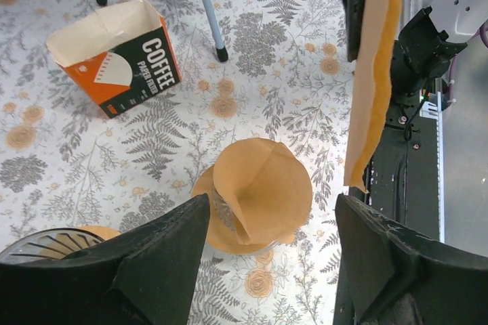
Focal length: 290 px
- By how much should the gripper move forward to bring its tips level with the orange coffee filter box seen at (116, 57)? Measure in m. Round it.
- Approx. 0.28 metres
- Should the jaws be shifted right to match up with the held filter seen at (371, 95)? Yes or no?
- Yes
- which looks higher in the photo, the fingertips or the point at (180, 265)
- The fingertips
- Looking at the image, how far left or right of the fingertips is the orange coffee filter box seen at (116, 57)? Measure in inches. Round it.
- 8 inches left
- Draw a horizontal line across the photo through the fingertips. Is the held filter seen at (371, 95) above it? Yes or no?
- Yes
